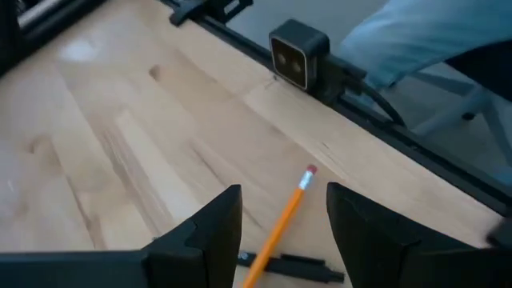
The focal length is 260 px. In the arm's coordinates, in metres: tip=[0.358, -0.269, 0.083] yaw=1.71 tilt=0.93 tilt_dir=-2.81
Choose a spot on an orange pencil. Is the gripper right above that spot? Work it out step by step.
Orange pencil: pixel (279, 224)
Spot straight below the gripper: (302, 237)
Offset right in the image ≈ -0.015 m
Offset up in the image ≈ 0.008 m
Image right, in the arm's axes = (cos(yaw), sin(yaw)) = (cos(1.71), sin(1.71)) = (-0.139, 0.990)
Image up, in the arm's axes = (-sin(yaw), cos(yaw)) = (-0.990, -0.139)
Move = offset right × image right + offset up × image up = -0.015 × (-0.139, 0.990) + 0.008 × (-0.990, -0.139) = (-0.006, -0.016) m
Goal = tip + move = (0.358, -0.269) + (-0.006, -0.016) = (0.352, -0.285) m
Distance to move = √((-0.006)² + (-0.016)²) = 0.017 m
Lined up (within 0.02 m)? 0.017 < 0.02, so yes
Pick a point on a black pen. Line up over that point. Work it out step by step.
Black pen: pixel (292, 262)
Spot straight below the gripper: (302, 237)
Offset right in the image ≈ -0.007 m
Offset up in the image ≈ -0.016 m
Image right, in the arm's axes = (cos(yaw), sin(yaw)) = (cos(1.71), sin(1.71)) = (-0.139, 0.990)
Image up, in the arm's axes = (-sin(yaw), cos(yaw)) = (-0.990, -0.139)
Move = offset right × image right + offset up × image up = -0.007 × (-0.139, 0.990) + (-0.016) × (-0.990, -0.139) = (0.017, -0.005) m
Goal = tip + move = (0.358, -0.269) + (0.017, -0.005) = (0.375, -0.274) m
Distance to move = √(0.017² + (-0.005)²) = 0.018 m
Already lined up (within 0.02 m)? 0.018 < 0.02, so yes
